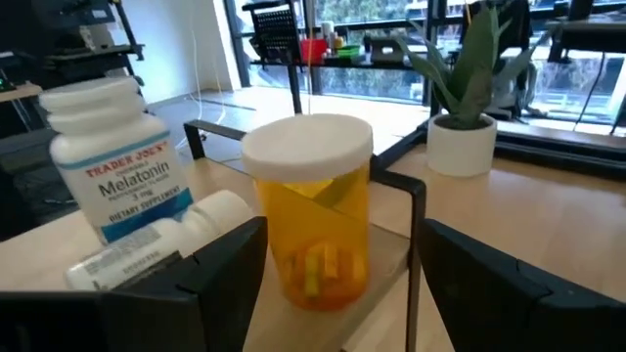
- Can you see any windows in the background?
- Yes, there are large windows in the background.
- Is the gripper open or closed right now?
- It's open.
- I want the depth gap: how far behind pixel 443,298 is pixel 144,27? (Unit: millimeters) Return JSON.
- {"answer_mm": 3101}
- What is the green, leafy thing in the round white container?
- It's a potted plant with long, pointed leaves.
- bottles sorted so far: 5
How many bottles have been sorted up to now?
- 5 bottles
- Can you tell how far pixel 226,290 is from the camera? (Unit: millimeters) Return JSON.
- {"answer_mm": 68}
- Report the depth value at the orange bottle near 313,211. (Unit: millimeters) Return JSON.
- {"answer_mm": 110}
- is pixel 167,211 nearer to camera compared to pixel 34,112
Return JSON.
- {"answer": true}
